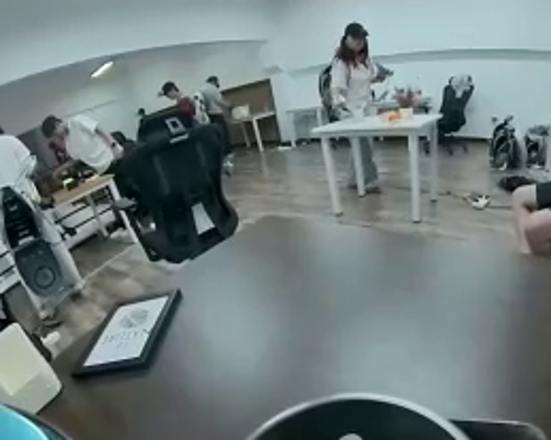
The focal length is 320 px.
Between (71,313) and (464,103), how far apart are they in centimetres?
521.8

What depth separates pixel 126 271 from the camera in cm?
291.7

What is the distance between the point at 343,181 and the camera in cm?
388.9

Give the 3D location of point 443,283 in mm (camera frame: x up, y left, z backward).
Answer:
(-97, -272, -469)

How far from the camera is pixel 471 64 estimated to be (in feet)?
13.762

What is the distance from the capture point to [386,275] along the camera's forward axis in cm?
53.6

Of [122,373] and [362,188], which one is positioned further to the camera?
[362,188]

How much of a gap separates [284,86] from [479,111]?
3.620 m

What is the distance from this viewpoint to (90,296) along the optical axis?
265.6 cm

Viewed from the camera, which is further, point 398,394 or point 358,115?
point 358,115

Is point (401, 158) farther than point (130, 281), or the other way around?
point (401, 158)

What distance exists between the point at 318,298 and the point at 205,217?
1.386m

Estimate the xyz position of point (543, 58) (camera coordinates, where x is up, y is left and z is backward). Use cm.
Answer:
(253.6, -346.8, -346.9)

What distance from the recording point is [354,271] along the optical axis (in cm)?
57.4

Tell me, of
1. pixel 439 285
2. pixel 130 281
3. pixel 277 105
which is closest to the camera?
pixel 439 285

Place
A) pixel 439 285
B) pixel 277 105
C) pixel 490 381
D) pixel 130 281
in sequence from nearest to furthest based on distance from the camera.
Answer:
pixel 490 381 < pixel 439 285 < pixel 130 281 < pixel 277 105

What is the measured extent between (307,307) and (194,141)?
1366 millimetres

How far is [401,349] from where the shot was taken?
14.47 inches

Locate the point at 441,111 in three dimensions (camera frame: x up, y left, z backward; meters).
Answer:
(1.724, -2.339, -4.406)

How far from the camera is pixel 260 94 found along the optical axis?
6.731 m

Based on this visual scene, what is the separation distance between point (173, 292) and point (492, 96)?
5.251m

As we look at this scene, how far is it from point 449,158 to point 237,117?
4.370 meters

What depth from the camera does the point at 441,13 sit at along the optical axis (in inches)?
165.09
